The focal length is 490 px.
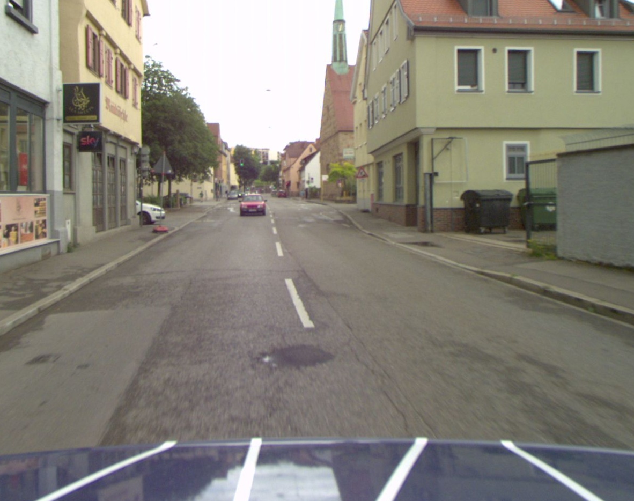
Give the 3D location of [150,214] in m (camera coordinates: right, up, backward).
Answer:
(-8.09, 1.72, -22.55)

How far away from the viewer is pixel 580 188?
32.3 ft

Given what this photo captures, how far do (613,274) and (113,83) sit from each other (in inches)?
570

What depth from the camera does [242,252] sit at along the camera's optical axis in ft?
43.2

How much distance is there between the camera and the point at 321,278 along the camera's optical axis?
9570 mm

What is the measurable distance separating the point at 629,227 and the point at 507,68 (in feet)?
33.3

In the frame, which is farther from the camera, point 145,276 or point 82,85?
point 82,85

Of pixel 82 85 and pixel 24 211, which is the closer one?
pixel 24 211

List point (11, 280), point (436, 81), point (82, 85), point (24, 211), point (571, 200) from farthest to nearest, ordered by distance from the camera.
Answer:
point (436, 81), point (82, 85), point (571, 200), point (24, 211), point (11, 280)

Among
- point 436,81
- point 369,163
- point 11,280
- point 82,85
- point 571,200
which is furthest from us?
point 369,163

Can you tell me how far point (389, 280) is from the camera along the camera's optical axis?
30.8ft

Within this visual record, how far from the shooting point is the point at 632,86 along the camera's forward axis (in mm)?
18007

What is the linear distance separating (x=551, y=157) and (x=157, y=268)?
14.1 meters

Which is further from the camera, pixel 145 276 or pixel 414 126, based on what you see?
pixel 414 126

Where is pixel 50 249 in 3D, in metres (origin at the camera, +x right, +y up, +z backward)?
(-6.05, 0.00, -10.36)

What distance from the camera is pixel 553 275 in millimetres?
9667

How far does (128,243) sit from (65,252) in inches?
142

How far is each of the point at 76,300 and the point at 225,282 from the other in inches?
102

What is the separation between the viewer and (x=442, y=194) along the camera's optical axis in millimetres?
17325

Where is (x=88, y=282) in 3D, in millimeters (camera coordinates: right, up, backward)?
(-4225, -582, -8598)

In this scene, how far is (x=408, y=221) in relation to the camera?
19.7 m

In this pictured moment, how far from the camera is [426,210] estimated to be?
17262 mm

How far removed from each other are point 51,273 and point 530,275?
30.3ft
